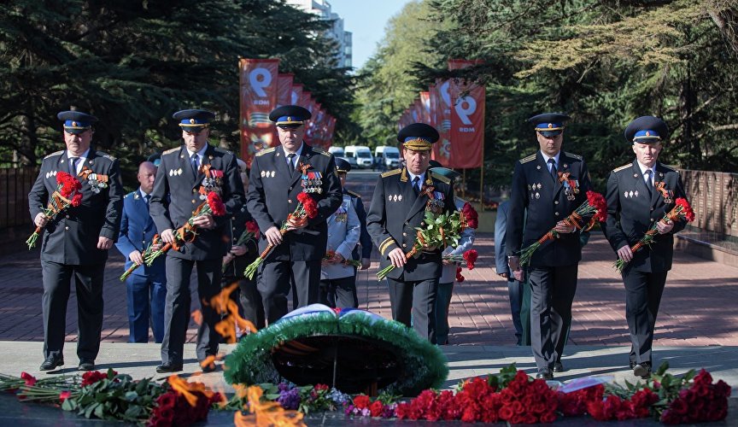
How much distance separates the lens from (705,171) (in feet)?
69.1

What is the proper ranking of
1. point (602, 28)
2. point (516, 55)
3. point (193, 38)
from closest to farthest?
1. point (602, 28)
2. point (516, 55)
3. point (193, 38)

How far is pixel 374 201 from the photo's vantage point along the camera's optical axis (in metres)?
7.13

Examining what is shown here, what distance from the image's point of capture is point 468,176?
34344 mm

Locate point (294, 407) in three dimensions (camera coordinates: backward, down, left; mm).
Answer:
(-4914, 1033, 397)

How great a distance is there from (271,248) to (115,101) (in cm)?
1201

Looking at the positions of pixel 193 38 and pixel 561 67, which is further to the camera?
pixel 193 38

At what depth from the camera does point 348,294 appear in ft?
27.7

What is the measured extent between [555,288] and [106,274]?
10.6 meters

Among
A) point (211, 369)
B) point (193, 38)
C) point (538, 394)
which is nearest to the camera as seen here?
point (538, 394)

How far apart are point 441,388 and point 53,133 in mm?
18150

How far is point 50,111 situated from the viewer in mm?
19500

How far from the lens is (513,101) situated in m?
24.0

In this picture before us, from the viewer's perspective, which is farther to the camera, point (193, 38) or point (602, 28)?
point (193, 38)

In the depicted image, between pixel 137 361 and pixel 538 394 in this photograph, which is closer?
pixel 538 394

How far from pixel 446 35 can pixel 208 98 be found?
761 centimetres

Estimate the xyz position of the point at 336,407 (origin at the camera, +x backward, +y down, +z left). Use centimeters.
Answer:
(-500, 105, 17)

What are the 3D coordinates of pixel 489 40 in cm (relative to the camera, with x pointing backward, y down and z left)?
(-2084, -390, -271)

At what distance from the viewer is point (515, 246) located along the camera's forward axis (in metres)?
7.03

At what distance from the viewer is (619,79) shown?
2317cm

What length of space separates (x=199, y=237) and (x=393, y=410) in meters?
2.65

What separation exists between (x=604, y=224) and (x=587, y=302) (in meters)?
5.65

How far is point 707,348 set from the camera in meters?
8.25
